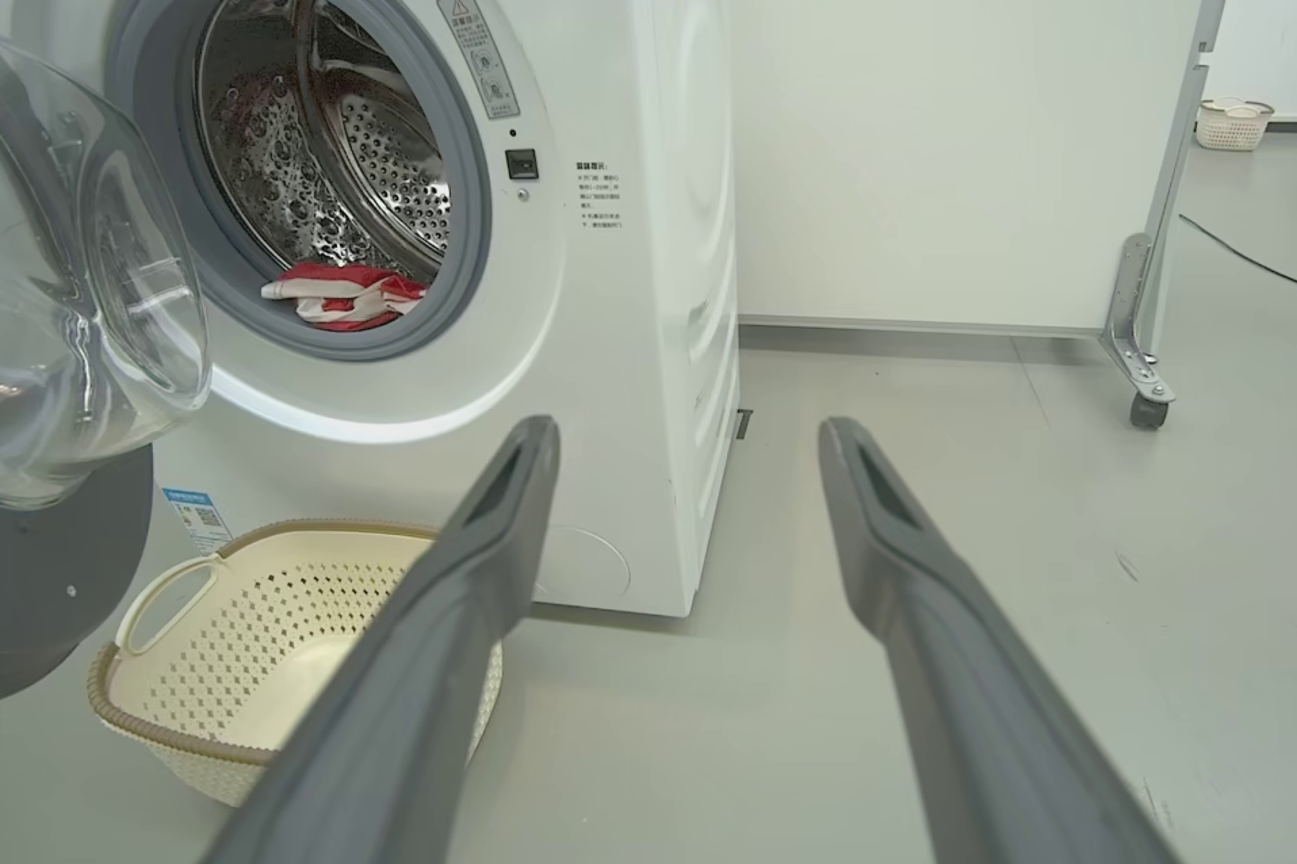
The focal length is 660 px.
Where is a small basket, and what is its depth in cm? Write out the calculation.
Location: (207, 689)
Endpoints: (151, 750), (319, 521)
Size in the image = sqrt((319 - 151)^2 + (750 - 521)^2) = 284 px
Actual size: about 24.7 cm
Distance = focal length * actual size / size in the image = 660 * 24.7 / 284 = 57.4 cm
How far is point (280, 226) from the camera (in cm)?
64.0
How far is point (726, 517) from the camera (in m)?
0.84
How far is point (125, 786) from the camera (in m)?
0.58
